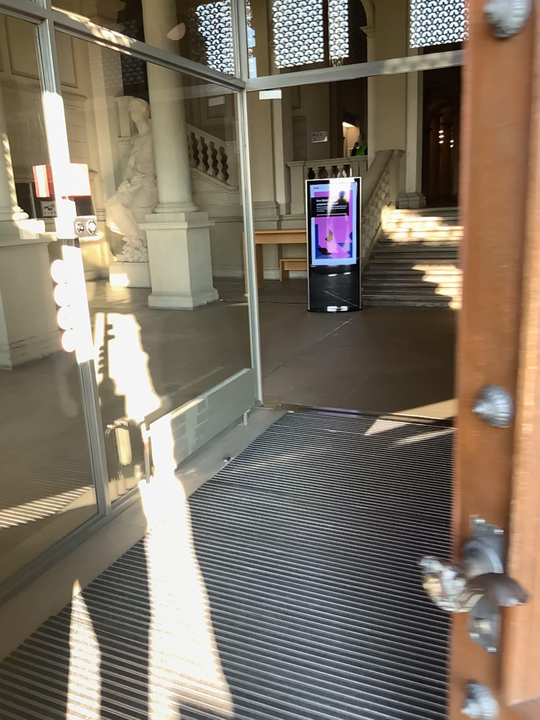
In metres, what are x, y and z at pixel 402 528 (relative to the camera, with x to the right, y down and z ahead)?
(0.63, 0.84, 2.83)

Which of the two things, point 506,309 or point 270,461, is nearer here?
point 506,309

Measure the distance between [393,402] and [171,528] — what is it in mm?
2229

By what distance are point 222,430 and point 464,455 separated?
3.25m

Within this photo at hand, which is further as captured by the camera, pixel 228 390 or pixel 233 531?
pixel 228 390

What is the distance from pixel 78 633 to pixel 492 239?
2092mm

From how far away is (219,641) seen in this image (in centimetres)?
215

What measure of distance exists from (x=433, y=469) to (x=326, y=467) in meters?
0.61

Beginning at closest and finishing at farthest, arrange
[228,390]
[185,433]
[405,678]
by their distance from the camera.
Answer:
[405,678] → [185,433] → [228,390]

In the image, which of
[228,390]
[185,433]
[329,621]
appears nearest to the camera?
[329,621]

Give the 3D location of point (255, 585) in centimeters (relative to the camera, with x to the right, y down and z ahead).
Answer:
(-5, 96, 246)

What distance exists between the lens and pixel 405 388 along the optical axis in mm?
4832

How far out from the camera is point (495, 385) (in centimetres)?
86

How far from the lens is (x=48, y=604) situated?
7.81ft

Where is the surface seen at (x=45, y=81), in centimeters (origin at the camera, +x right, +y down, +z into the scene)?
(-94, -114, 252)

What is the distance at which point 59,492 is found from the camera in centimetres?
337

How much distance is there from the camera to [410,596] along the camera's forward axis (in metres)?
2.34

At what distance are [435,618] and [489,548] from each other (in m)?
1.50

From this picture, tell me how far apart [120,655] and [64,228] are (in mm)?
1774

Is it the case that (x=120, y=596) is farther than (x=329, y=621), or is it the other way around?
(x=120, y=596)

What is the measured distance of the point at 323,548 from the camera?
270 cm

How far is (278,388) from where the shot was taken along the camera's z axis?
4965 mm

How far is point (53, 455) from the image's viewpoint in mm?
3855
